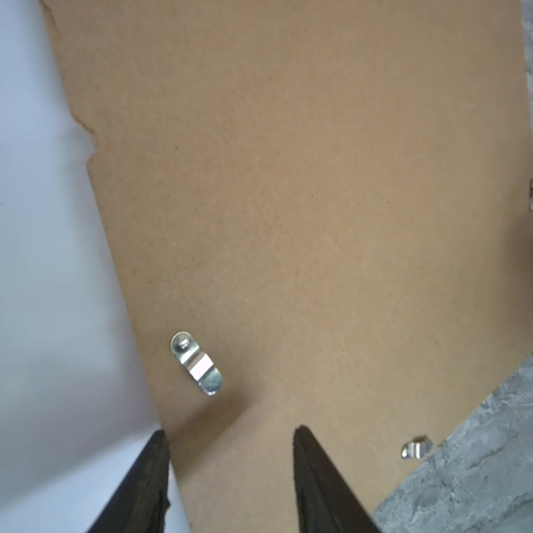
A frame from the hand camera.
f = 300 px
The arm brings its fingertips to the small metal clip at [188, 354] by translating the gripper 1.4 cm left, 1.7 cm up and 2.2 cm forward.
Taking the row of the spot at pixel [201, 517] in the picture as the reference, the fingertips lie above it.
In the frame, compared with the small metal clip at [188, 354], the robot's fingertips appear lower.
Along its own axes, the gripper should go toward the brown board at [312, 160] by 3.5 cm right and 7.2 cm up.
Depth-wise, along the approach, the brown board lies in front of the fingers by 6.6 cm.
